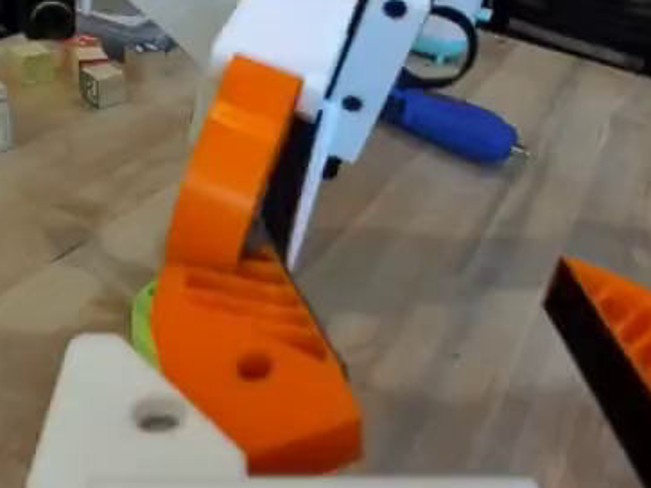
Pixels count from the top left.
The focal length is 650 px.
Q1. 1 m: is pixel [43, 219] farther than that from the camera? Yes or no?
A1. No.

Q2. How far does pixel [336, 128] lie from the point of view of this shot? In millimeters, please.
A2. The depth is 246 mm.

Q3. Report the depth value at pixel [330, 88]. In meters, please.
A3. About 0.236 m from the camera.

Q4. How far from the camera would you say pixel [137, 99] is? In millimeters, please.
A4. Looks like 614 mm.

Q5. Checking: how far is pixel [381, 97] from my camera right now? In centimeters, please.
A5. Maybe 23.5 cm.

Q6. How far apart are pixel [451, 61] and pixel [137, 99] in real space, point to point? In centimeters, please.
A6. Best guess: 41.2 cm.

